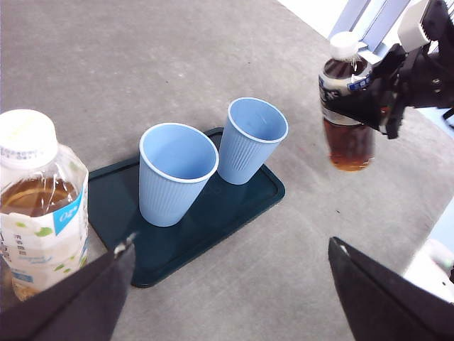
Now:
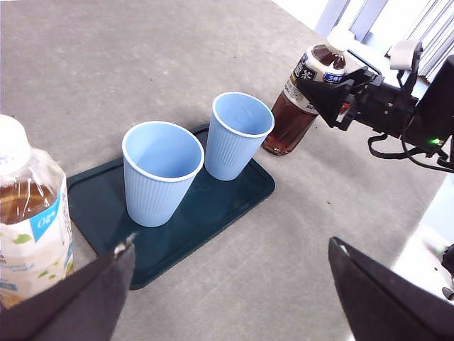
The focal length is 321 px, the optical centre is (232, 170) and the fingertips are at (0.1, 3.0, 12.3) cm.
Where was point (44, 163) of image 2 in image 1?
[68, 159]
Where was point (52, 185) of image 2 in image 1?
[75, 180]
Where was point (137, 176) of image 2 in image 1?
[152, 176]
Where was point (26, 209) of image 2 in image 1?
[50, 203]
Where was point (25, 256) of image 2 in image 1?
[45, 248]
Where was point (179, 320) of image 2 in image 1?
[186, 320]
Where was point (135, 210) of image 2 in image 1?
[147, 209]
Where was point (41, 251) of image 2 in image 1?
[60, 244]
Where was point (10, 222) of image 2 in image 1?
[34, 215]
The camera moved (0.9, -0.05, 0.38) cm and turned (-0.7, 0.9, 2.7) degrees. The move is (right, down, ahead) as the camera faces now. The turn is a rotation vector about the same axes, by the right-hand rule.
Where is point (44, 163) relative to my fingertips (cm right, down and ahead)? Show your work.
Match in image 1: (68, 159)
Lens distortion: small
Corrected for the turn = (68, 159) rotated by (0.7, -0.9, -2.7) degrees = (61, 163)
Parallax in x = 61 - 44 = 17 px
Pixels from centre = 61 - 232 = -171 px
Depth = (focal length * move right - pixels from centre * move ahead) / parallax = (321 * 0.9 - (-171) * 0.38) / 17 = (288.9 - (-64.98)) / 17 = 353.88 / 17 = 20.8 cm
Right of the camera = (x - centre x) * depth / focal length = (44 - 232) * 20.8 / 321 = -12.2 cm
Down from the camera = (y - centre y) * depth / focal length = (163 - 170) * 20.8 / 321 = -0.5 cm
Offset = (right, down, depth) - fingertips = (-12.2, -0.5, 20.8) - (0.1, 3.0, 12.3) = (-12.3, -3.5, 8.5) cm
Between the fingers? no
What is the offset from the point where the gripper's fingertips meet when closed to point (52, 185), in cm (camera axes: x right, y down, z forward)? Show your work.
Match in image 1: (75, 180)
Lens distortion: small
Corrected for the turn = (75, 180) rotated by (0.7, -0.9, -2.7) degrees = (69, 184)
Parallax in x = 69 - 52 = 17 px
Pixels from centre = 69 - 232 = -163 px
Depth = (focal length * move right - pixels from centre * move ahead) / parallax = (321 * 0.9 - (-163) * 0.38) / 17 = (288.9 - (-61.94)) / 17 = 350.84 / 17 = 20.6 cm
Right of the camera ~ -11.4 cm
Down from the camera ~ 0.9 cm
Offset = (right, down, depth) - fingertips = (-11.4, 0.9, 20.6) - (0.1, 3.0, 12.3) = (-11.5, -2.1, 8.3) cm
Between the fingers? no
